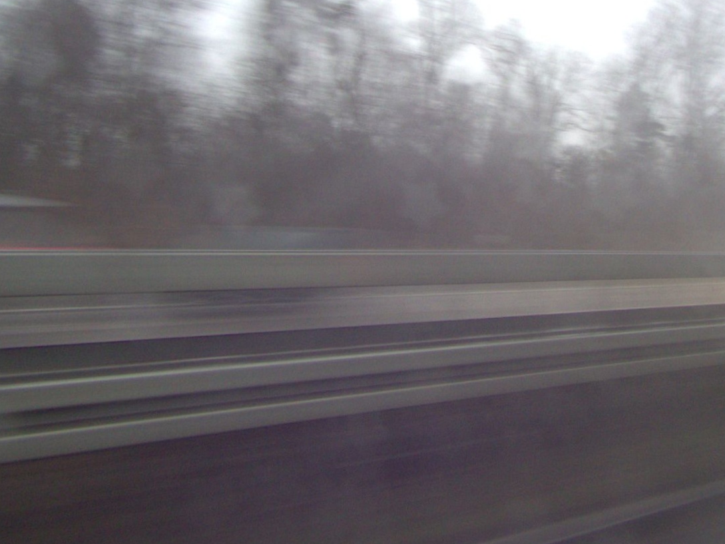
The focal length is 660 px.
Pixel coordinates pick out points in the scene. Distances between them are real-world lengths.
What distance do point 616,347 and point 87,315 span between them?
323 cm

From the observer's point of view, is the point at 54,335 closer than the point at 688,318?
Yes

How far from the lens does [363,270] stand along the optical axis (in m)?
3.66

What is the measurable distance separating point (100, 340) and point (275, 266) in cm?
92

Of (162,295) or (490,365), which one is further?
(490,365)

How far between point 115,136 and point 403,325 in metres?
27.6

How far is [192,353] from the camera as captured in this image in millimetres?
3837

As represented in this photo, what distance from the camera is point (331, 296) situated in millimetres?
3706

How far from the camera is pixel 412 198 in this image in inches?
1356

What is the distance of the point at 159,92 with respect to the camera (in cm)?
2572

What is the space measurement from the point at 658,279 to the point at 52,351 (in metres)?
4.23

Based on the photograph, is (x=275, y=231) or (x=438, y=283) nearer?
(x=275, y=231)

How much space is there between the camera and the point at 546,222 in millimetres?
38123

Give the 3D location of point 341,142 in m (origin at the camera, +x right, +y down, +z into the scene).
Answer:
(-1.04, -6.54, 34.19)

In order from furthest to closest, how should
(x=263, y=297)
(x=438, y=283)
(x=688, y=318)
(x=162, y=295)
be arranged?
(x=688, y=318) > (x=438, y=283) > (x=263, y=297) > (x=162, y=295)

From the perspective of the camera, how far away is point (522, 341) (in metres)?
4.08

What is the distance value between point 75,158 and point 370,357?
12.9 ft

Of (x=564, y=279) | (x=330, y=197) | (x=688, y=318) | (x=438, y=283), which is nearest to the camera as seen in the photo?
(x=438, y=283)

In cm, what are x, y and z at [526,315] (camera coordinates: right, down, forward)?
(116, 29, 457)

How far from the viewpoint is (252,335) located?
408 cm

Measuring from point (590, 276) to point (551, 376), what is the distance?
2.69 feet

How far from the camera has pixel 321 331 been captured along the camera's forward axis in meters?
4.25

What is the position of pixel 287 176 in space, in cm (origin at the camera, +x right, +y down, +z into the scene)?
(-408, -507, 3639)
